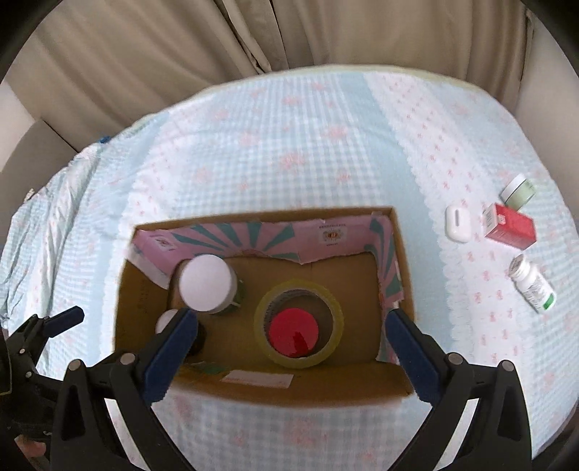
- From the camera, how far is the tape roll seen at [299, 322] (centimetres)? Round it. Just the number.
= 22
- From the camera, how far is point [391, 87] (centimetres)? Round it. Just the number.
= 40
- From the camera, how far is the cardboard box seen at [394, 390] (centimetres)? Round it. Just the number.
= 13
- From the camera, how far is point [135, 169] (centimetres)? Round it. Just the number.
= 46
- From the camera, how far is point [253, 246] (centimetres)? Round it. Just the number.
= 26
